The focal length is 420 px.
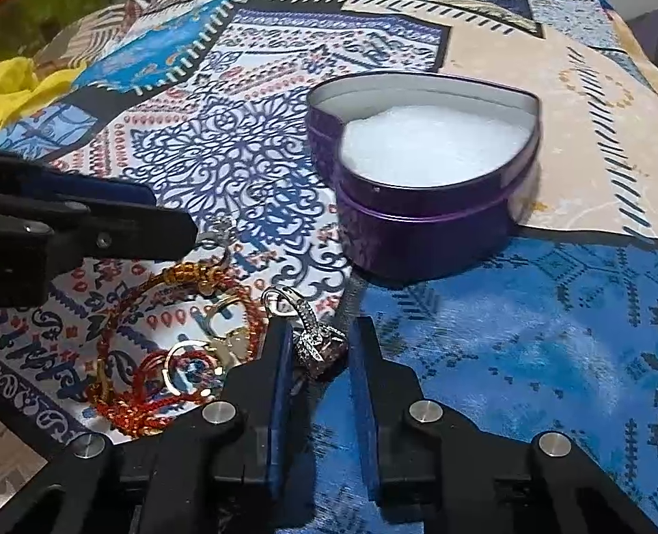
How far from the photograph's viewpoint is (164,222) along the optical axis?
5.18 inches

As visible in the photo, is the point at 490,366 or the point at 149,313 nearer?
the point at 490,366

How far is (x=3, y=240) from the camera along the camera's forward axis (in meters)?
0.068

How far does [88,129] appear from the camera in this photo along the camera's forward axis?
0.666 feet

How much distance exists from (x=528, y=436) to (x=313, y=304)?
3.12 inches

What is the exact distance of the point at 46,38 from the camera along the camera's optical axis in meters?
1.014

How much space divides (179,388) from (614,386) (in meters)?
0.128

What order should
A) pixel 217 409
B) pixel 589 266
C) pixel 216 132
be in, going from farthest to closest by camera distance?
1. pixel 216 132
2. pixel 589 266
3. pixel 217 409

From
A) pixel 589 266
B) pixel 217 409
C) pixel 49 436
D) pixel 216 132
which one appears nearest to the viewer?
pixel 217 409

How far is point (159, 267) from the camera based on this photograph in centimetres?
15.4

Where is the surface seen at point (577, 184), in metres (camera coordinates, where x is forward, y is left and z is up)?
(0.158, -0.108, 0.034)

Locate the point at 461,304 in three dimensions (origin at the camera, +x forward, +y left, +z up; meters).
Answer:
(0.129, -0.042, -0.012)

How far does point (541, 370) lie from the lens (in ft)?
0.351

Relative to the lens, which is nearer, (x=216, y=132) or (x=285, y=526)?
(x=285, y=526)

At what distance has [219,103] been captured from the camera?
9.34 inches

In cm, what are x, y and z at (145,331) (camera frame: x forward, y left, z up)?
(13.4, 6.2, -2.3)

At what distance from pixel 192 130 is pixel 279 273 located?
11.6 centimetres

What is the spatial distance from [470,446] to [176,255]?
11.1 centimetres

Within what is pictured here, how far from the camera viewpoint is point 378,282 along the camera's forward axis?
14.2cm

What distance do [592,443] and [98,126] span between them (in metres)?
0.265

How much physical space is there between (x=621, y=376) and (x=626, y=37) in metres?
0.597

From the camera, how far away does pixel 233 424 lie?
76 mm

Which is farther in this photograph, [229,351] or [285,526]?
[229,351]
